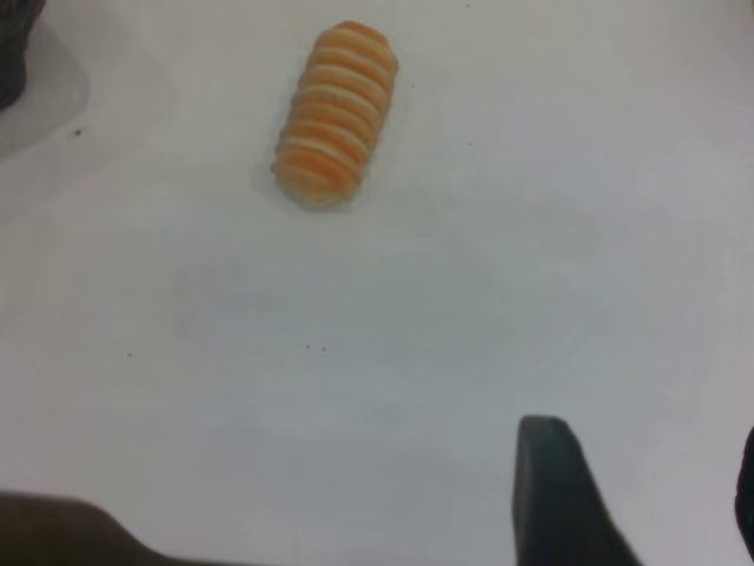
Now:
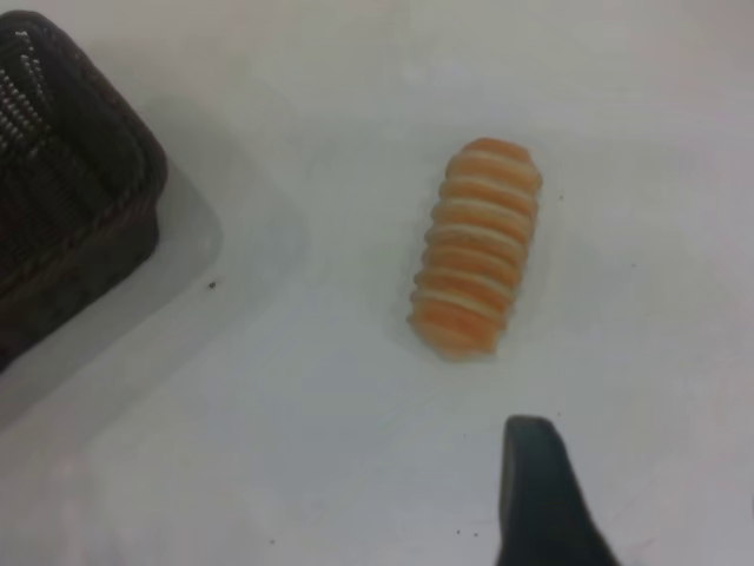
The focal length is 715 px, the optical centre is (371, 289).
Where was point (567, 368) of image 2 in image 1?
[411, 223]
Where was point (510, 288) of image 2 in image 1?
[368, 147]
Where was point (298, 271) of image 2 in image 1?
[168, 128]
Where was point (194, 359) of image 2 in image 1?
[57, 197]
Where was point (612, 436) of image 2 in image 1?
[444, 277]
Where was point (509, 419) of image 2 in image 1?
[359, 261]
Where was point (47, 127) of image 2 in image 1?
out of view
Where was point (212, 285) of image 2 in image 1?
[78, 133]
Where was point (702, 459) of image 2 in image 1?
[516, 296]
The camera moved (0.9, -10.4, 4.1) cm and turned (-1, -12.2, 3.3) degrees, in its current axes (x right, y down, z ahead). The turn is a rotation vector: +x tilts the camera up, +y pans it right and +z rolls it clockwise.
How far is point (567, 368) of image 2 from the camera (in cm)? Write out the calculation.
In image 1: (411, 223)
Lens distortion: small
Corrected for the turn = (411, 223) rotated by (1, 12.2, -3.3) degrees = (564, 201)
Parallax in y = 201 - 368 = -167 px
Pixels from centre = 201 - 289 = -88 px
Depth = (focal length * move down - pixels from centre * move ahead) / parallax = (715 * (-10.4) - (-88) * 4.1) / (-167) = (-7436 - (-360.8)) / (-167) = -7075.2 / (-167) = 42.4 cm
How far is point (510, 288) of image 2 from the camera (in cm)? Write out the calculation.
In image 1: (368, 147)
Lens distortion: small
Corrected for the turn = (368, 147) rotated by (1, 12.2, -3.3) degrees = (514, 127)
Parallax in y = 127 - 288 = -161 px
Pixels from centre = 127 - 289 = -162 px
Depth = (focal length * move down - pixels from centre * move ahead) / parallax = (715 * (-10.4) - (-162) * 4.1) / (-161) = (-7436 - (-664.2)) / (-161) = -6771.8 / (-161) = 42.1 cm
